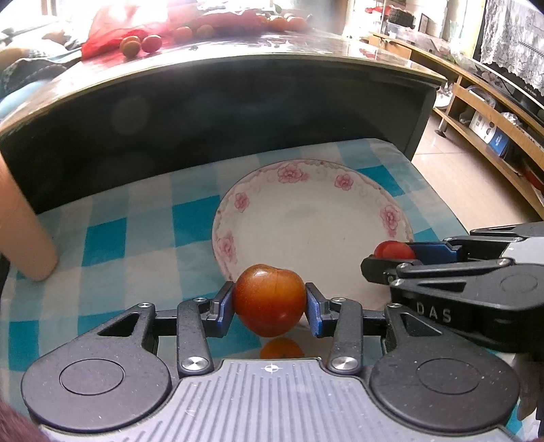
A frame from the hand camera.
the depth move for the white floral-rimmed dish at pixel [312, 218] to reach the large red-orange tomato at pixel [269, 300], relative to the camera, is closer
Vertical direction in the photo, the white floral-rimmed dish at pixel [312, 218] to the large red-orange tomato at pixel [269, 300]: down.
